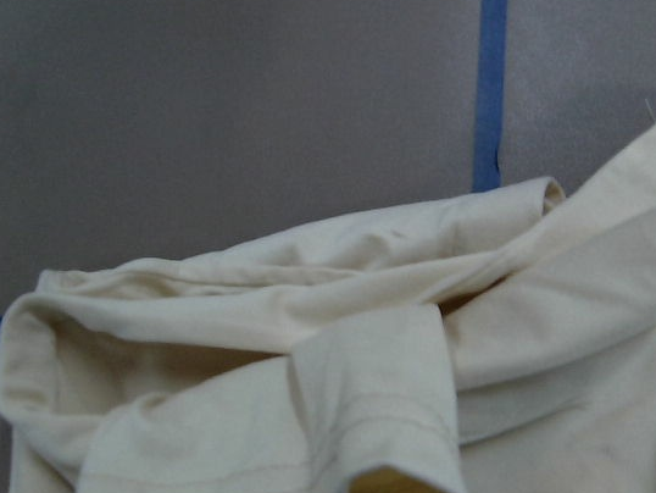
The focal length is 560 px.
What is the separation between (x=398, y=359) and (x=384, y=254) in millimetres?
51

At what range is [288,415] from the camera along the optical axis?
0.143 m

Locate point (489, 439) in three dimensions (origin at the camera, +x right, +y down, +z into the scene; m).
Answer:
(0.050, 0.060, 0.173)

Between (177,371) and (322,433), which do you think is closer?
(322,433)

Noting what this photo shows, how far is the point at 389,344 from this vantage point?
5.52 inches

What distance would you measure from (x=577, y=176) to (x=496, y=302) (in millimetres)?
84

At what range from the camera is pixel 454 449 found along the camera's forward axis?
0.125 m

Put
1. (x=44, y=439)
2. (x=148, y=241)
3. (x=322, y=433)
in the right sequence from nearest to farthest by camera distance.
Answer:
(x=322, y=433)
(x=44, y=439)
(x=148, y=241)

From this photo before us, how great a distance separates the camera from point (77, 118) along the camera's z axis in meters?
0.210

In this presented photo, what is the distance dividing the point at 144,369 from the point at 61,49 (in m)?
0.129

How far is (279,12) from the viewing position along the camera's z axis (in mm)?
219

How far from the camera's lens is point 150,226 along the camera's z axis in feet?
0.663

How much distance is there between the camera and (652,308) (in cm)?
12.9

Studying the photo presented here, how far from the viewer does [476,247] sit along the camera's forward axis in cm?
17.7

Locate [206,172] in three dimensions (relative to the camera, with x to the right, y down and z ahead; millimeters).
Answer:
(-44, -27, 206)

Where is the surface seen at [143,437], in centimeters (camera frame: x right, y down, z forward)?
(-5.0, 5.1, 15.0)

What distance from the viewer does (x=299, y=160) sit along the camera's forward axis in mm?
207

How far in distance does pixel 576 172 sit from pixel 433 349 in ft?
0.346

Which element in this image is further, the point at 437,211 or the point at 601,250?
the point at 437,211

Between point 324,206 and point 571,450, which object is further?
point 324,206

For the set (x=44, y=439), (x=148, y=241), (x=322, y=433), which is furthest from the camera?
(x=148, y=241)

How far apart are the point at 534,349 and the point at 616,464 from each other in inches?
2.50

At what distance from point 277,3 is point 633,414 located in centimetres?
19.0
